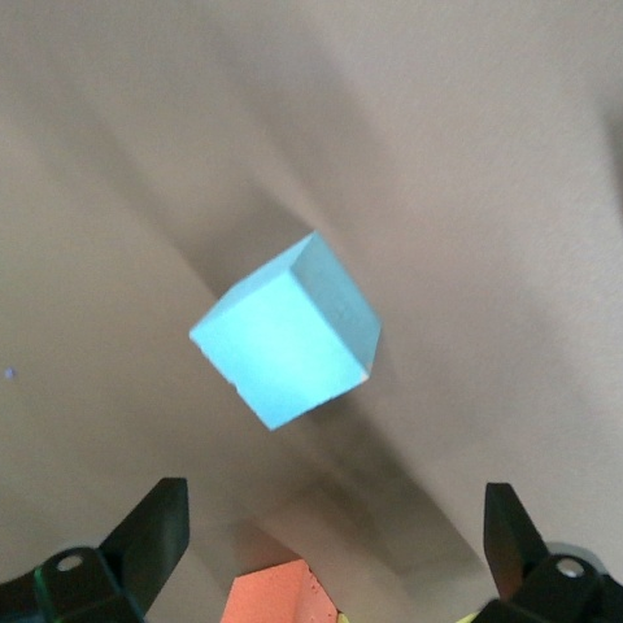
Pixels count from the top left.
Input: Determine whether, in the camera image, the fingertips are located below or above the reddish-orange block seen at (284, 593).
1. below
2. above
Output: 2.
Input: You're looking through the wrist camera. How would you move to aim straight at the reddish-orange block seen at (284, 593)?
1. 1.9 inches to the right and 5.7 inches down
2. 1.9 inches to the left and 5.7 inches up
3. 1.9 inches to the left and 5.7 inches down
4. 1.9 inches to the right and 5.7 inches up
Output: 3.
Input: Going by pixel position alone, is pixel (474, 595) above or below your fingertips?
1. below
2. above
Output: 1.
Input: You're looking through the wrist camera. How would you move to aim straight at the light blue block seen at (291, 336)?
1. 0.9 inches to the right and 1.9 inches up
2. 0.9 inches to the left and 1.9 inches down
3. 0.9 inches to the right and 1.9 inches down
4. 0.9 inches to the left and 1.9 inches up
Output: 4.
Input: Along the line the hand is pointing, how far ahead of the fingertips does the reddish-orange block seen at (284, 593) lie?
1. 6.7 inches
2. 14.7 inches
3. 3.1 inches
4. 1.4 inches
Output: 1.
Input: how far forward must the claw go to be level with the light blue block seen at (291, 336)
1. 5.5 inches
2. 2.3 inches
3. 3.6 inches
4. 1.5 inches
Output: 2.
